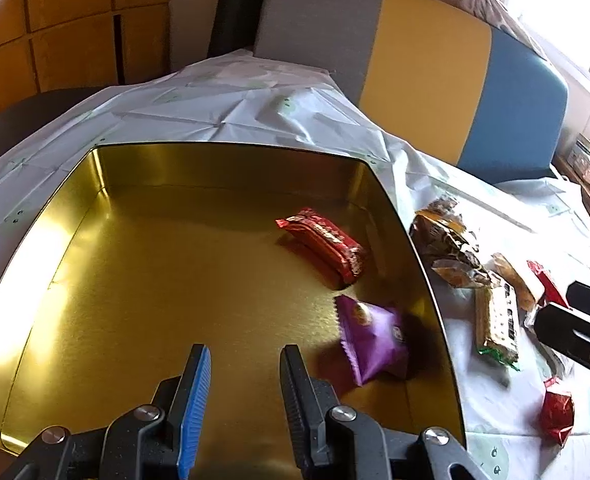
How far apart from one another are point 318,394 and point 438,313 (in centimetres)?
11.9

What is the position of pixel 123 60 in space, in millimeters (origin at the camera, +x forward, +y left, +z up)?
(915, 604, 700)

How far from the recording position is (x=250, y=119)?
437mm

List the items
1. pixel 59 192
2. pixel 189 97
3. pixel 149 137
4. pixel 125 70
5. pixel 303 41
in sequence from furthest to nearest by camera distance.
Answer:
pixel 125 70, pixel 303 41, pixel 189 97, pixel 149 137, pixel 59 192

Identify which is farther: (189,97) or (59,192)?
(189,97)

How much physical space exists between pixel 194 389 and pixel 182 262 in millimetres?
160

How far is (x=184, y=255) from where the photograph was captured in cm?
23.9

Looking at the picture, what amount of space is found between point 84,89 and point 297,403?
756 mm

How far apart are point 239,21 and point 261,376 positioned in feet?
3.744

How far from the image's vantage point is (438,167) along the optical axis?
1.509ft

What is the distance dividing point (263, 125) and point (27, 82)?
726 millimetres

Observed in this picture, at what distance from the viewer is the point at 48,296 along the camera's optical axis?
0.184 meters

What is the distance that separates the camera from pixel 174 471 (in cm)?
5.5

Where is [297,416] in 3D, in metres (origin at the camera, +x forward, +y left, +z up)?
(0.079, -0.002, -0.049)

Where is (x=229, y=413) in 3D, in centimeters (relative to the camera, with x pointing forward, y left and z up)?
(16.1, 3.6, -10.1)

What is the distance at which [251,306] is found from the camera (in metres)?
0.216

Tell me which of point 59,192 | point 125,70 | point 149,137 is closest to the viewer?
point 59,192

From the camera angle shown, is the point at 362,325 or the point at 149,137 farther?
the point at 149,137

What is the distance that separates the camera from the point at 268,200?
0.997 ft

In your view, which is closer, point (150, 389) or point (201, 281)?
point (150, 389)

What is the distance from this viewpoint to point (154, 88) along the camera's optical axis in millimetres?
526

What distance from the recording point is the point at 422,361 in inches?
7.05

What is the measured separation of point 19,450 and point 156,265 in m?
0.174
